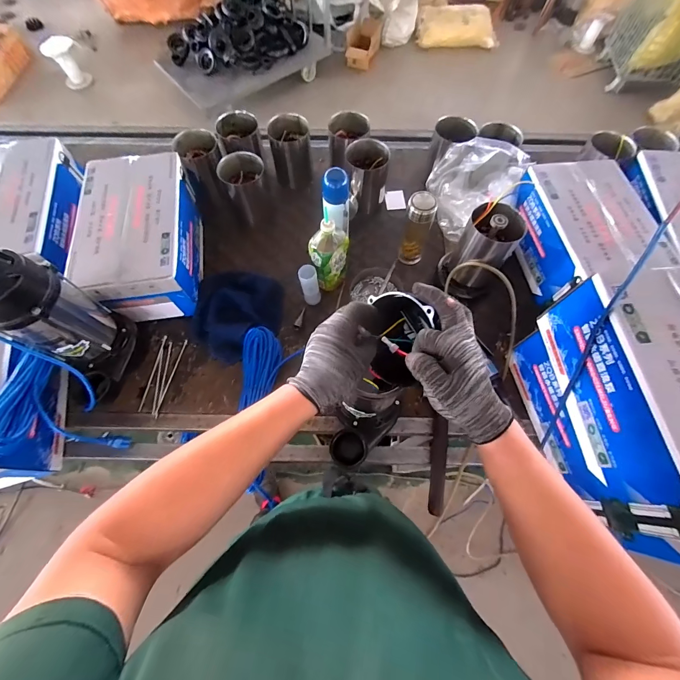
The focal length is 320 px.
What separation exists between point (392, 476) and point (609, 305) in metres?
1.158

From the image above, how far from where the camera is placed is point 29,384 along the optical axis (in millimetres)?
608

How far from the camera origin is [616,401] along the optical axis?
18.98 inches

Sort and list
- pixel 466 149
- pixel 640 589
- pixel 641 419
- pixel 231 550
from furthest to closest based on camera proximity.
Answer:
pixel 466 149 > pixel 641 419 > pixel 231 550 > pixel 640 589

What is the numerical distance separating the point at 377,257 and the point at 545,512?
0.802m

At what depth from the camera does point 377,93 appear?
2.344m

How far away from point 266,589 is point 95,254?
0.767 metres

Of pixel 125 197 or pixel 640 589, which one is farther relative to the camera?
pixel 125 197

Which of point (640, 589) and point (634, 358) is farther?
point (634, 358)

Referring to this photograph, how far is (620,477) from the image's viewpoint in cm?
48.8

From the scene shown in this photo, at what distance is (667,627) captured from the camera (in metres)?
0.268

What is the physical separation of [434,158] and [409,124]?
1413mm

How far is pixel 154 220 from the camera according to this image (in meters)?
0.754

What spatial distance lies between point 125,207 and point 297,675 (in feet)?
3.006

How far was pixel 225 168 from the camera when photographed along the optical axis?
86.9cm

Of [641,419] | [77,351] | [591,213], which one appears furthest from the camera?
[591,213]

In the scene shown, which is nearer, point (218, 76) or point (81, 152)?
point (81, 152)

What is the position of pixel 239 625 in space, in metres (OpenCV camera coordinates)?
(-0.072, 0.204, 0.230)

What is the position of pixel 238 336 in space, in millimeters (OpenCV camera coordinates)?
(-257, -8, 818)

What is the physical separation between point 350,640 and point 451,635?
0.091 meters

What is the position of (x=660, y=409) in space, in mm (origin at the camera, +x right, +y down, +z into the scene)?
(417, 90, 420)

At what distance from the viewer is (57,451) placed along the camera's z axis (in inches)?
27.11

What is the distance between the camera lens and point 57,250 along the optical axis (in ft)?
2.556
